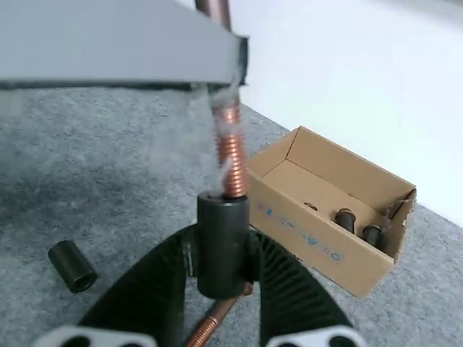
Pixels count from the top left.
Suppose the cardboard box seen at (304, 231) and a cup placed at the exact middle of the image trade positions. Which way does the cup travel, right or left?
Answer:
right
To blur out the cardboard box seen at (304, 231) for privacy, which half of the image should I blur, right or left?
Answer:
right
